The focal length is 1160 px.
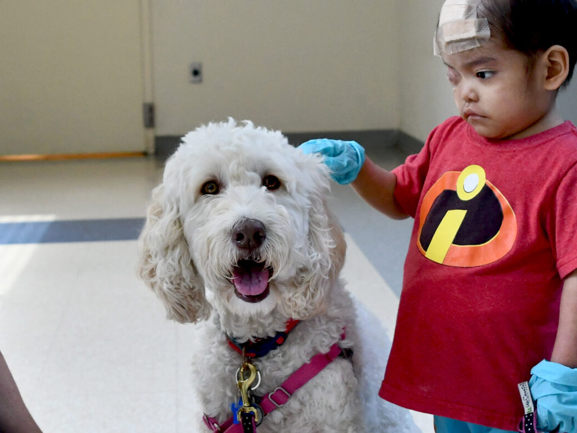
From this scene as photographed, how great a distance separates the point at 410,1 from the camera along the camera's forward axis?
806 cm

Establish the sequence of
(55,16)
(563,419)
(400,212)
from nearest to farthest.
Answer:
(563,419)
(400,212)
(55,16)

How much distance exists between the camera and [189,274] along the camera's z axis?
1.71m

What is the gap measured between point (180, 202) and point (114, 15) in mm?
7233

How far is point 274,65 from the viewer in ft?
29.0

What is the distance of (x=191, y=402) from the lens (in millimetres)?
2908

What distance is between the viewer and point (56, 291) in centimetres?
426

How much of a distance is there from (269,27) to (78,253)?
4188mm

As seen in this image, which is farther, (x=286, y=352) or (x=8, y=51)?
(x=8, y=51)

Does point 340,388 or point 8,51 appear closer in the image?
point 340,388

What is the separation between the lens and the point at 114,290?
13.9 feet

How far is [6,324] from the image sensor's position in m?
3.82

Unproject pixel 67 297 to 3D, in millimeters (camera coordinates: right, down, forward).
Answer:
(-773, 289, 4147)

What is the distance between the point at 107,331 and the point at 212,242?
2127mm

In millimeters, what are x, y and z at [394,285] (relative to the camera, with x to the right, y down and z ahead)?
(378, 245, 4125)

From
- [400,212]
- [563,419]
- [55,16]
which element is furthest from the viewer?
[55,16]

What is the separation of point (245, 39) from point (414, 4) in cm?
150

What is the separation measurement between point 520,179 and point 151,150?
24.1 feet

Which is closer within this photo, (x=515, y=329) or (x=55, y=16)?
(x=515, y=329)

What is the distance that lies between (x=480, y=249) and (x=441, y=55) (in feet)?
0.97

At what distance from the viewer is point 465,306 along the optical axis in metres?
1.73

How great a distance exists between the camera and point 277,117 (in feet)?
29.2

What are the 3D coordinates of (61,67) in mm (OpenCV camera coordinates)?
(-1651, -1081, 8739)
